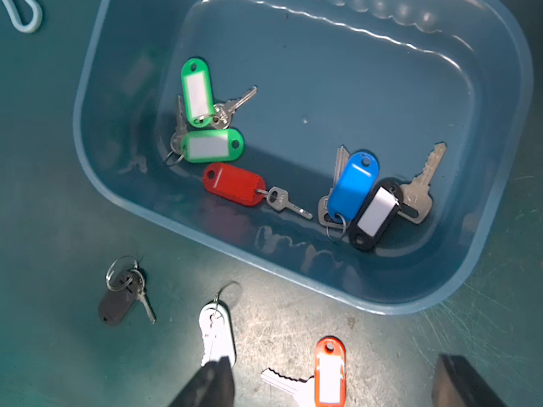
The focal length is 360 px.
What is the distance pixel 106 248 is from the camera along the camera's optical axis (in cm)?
31.5

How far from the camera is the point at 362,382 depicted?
0.255 meters

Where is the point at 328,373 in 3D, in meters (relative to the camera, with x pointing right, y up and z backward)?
(0.042, -0.111, -0.259)

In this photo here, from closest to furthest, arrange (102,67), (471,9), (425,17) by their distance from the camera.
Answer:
(471,9) < (425,17) < (102,67)

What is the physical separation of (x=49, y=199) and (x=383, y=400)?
0.988 feet

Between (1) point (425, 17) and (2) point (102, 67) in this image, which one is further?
(2) point (102, 67)

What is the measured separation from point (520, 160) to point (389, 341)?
144mm

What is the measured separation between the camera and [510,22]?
161mm

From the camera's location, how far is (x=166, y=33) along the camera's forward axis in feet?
0.889

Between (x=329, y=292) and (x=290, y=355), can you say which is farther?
(x=290, y=355)

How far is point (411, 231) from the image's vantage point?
9.37 inches

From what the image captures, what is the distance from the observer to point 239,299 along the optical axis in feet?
0.927

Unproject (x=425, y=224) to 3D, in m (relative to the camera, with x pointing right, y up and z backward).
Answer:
(0.105, -0.013, -0.235)

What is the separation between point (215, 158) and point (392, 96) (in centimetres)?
13.5

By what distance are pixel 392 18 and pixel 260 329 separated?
222 millimetres

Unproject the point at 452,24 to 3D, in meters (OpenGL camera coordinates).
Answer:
(0.106, 0.098, -0.196)

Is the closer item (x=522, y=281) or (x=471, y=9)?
(x=471, y=9)

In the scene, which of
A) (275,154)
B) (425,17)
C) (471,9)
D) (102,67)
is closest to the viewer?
(471,9)

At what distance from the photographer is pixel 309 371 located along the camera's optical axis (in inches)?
10.51

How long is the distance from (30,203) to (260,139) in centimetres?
20.8

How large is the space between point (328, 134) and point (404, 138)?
0.174ft

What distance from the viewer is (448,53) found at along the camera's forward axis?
0.225 metres

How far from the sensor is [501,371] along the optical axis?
225mm
